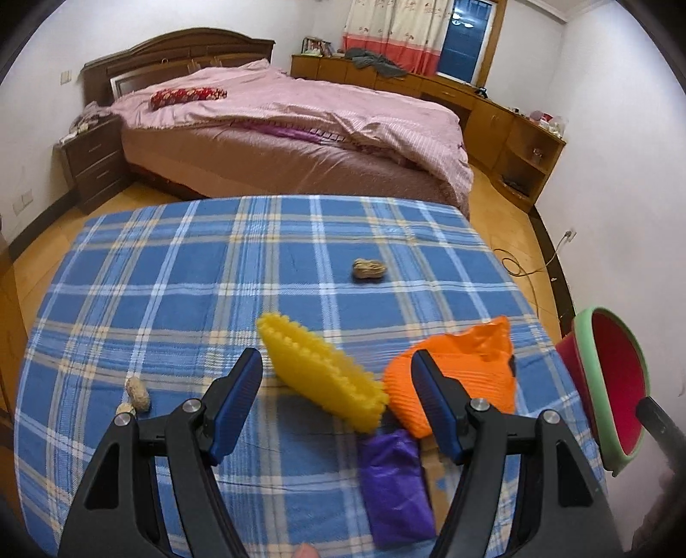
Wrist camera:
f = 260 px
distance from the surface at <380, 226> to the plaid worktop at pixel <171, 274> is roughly 9.0 in
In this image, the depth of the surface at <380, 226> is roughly 11.8 in.
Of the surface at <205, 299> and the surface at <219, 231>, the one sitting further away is the surface at <219, 231>.
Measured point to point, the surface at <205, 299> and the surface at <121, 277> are 4.2 in apart.
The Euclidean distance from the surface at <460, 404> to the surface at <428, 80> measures 125.1 in.
